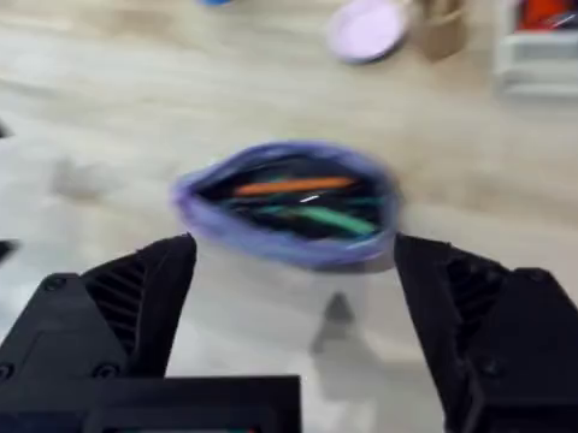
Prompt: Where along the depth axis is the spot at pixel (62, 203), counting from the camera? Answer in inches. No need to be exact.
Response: It's about 21 inches away.

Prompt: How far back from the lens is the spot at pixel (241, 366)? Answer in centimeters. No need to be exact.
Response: 42 centimeters or so.

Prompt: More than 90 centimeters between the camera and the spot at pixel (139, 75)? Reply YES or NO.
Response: NO

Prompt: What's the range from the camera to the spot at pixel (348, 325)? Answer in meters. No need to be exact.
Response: I'd say 0.41 meters.

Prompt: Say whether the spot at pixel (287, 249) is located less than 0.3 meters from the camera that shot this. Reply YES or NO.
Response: NO

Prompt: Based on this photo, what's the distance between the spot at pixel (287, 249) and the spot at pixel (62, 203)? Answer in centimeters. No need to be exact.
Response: I get 31 centimeters.

